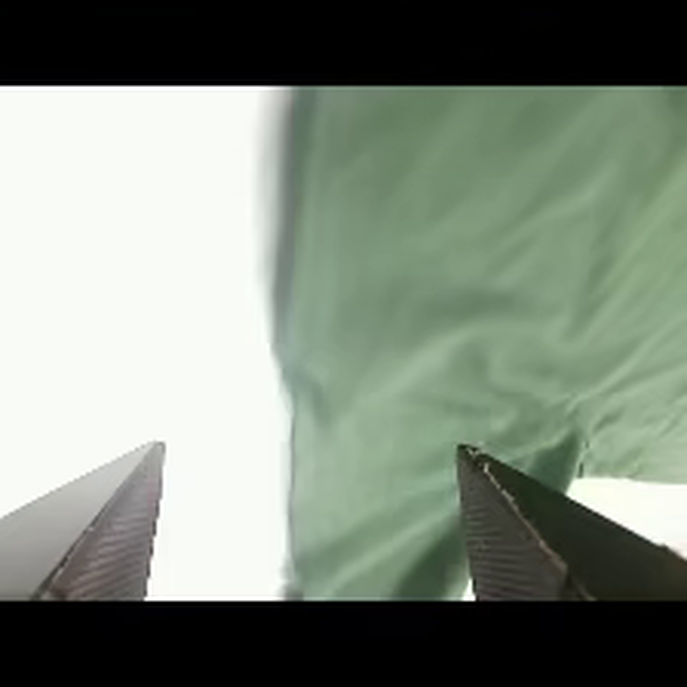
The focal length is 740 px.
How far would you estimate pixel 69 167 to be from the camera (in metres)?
0.16

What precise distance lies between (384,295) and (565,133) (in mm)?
78

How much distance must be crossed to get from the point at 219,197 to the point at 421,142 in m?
0.06

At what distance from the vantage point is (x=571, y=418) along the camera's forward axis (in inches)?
14.47

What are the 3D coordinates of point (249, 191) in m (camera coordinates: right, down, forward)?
(-0.018, -0.042, 0.189)

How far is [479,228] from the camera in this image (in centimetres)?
24.2

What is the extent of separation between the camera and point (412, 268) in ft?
0.78

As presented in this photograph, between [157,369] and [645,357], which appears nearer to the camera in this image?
[157,369]

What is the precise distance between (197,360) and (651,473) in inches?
14.92

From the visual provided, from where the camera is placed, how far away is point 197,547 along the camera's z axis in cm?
27.2

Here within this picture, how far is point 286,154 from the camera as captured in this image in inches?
7.38

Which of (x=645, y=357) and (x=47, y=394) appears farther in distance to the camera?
(x=645, y=357)

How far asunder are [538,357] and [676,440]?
8.42 inches

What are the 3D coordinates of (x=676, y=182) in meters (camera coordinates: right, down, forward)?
(0.139, -0.068, 0.287)

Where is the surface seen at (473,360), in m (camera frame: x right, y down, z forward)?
(0.060, 0.002, 0.288)

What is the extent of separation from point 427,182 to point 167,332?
3.45 inches

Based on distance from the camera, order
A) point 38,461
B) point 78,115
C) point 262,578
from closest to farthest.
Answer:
point 78,115 → point 38,461 → point 262,578

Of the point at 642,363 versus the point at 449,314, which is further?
the point at 642,363

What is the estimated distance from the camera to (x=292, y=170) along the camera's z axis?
7.52 inches

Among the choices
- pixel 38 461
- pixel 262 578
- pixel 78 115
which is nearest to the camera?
pixel 78 115

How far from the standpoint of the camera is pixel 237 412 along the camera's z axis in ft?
0.78

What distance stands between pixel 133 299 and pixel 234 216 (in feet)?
0.11

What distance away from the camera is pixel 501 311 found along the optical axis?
0.28 meters
